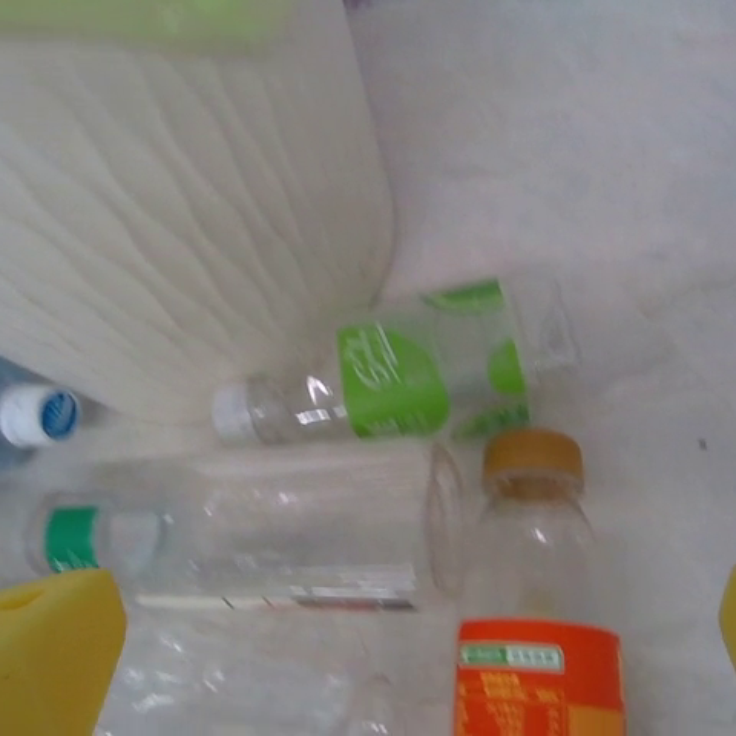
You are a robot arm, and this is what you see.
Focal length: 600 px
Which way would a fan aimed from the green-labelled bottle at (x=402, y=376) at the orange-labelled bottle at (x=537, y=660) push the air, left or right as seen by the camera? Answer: right
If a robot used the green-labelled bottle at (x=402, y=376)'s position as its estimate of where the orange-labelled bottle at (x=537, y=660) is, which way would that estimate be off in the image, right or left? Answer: left
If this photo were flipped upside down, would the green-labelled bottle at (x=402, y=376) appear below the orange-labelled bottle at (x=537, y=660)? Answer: yes
